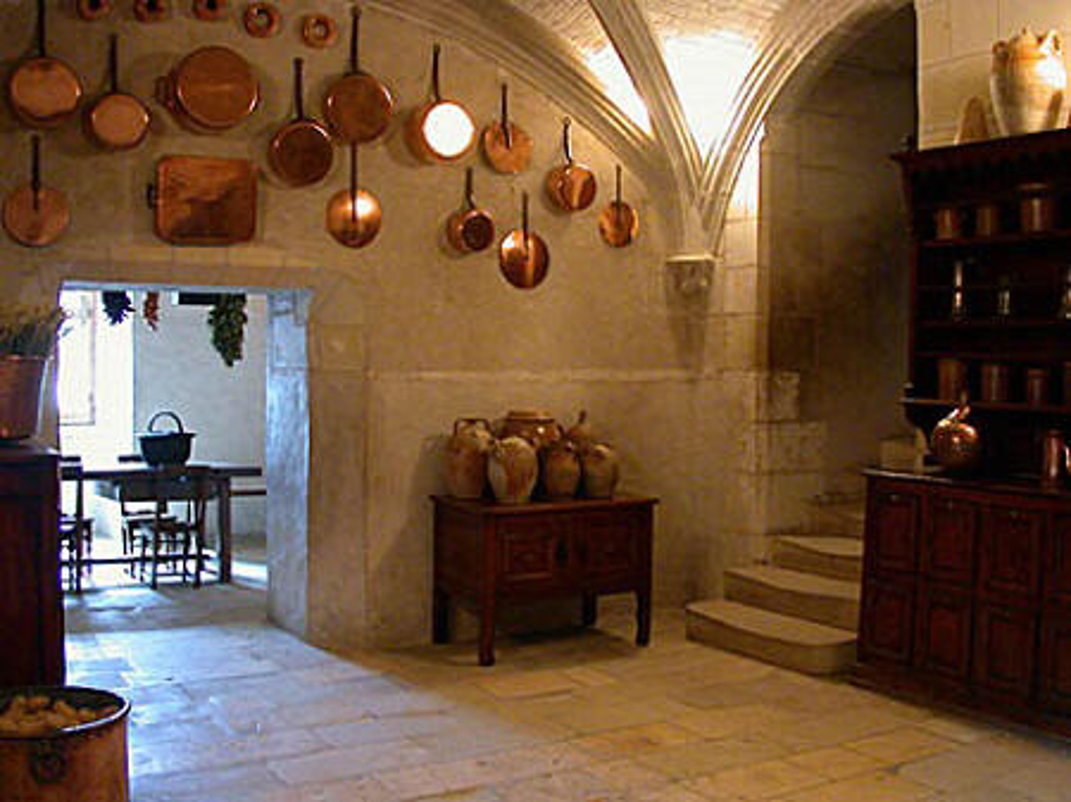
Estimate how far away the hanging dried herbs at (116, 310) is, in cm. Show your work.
Edge pixels: (118, 290), (118, 324)
True span ≈ 18.0 cm
Apparent span = 324 - 290 = 34 px
Focal length ≈ 1150 px
Distance = focal length × true span / apparent span = 1150 × 18.0 / 34 = 608.8 cm
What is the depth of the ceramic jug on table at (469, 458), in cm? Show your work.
Edge pixels: (474, 418), (463, 498)
True span ≈ 38.1 cm
Apparent span = √((474 - 463)² + (498 - 418)²) = 81 px
Distance = focal length × true span / apparent span = 1150 × 38.1 / 81 = 540.9 cm
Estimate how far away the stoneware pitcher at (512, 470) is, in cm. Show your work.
Edge pixels: (512, 435), (512, 505)
True span ≈ 31.9 cm
Apparent span = 505 - 435 = 70 px
Distance = focal length × true span / apparent span = 1150 × 31.9 / 70 = 524.1 cm
